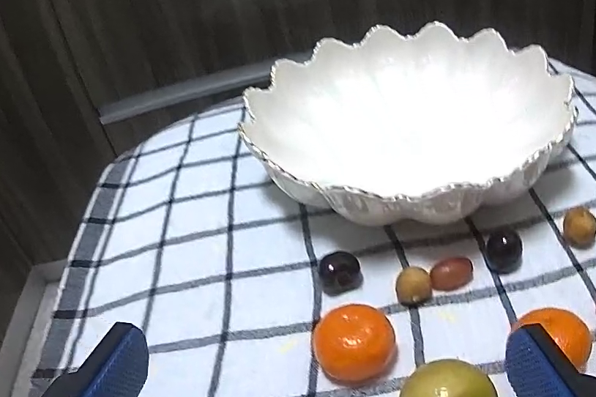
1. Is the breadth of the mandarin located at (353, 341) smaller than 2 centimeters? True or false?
false
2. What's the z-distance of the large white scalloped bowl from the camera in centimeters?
41.9 centimeters
